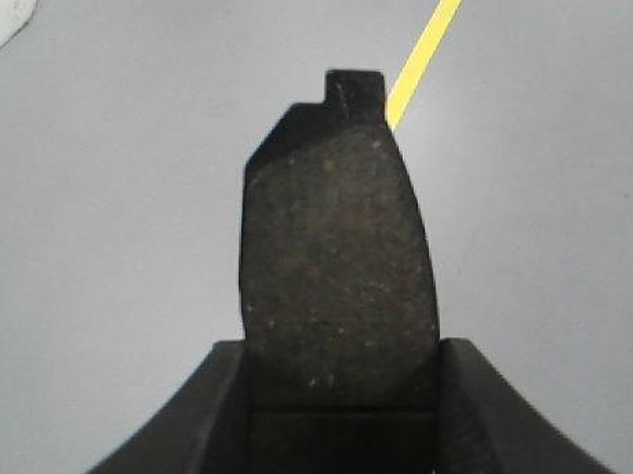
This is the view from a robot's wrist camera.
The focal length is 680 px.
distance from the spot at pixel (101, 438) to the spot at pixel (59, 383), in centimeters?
16.1 cm
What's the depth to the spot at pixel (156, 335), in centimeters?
126.2 cm
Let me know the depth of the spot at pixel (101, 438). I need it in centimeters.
116.2 cm
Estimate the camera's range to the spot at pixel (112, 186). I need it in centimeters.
152.3 cm
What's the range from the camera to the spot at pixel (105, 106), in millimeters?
1708 mm
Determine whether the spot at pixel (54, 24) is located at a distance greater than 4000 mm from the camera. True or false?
false
